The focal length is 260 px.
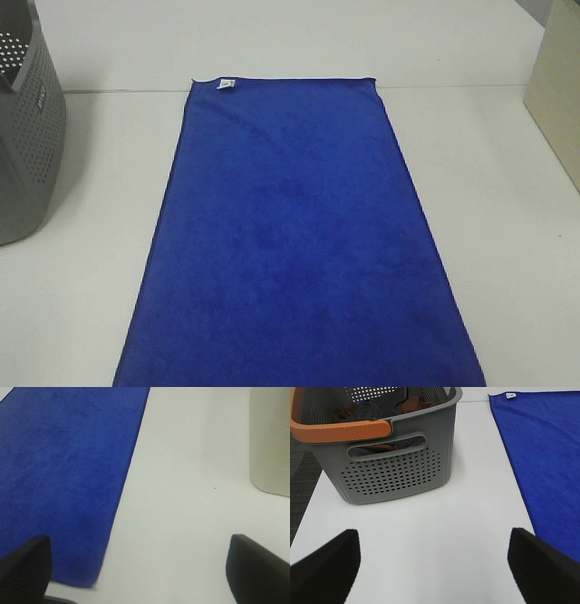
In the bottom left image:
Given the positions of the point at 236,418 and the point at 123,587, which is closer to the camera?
the point at 123,587

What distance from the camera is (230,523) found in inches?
16.20

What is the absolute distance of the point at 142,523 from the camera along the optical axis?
40.6 centimetres

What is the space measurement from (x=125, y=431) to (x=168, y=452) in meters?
0.102

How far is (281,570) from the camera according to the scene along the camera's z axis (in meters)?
0.089

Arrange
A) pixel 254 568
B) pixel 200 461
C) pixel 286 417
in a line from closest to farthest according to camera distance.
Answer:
1. pixel 254 568
2. pixel 286 417
3. pixel 200 461

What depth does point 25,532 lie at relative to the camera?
388 millimetres

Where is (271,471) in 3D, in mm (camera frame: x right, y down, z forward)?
(195, -37, 417)

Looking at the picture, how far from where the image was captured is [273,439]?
0.380 meters

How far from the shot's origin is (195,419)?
0.557m

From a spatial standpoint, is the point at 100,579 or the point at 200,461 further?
the point at 200,461

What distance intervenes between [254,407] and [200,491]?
0.215m

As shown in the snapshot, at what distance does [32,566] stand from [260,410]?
450mm

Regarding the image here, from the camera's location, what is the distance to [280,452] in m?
0.386

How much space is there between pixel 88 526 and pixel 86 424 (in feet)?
0.781

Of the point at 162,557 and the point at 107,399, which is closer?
the point at 162,557

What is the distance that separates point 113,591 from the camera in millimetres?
346

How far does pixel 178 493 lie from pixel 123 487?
9.3cm

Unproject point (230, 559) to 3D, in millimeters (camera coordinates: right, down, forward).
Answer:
(37, 28, 120)

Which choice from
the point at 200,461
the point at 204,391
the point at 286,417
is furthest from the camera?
the point at 204,391

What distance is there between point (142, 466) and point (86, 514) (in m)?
0.134

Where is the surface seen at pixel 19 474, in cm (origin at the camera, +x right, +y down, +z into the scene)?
(-21.4, -3.5, 45.1)

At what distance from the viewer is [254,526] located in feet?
1.343
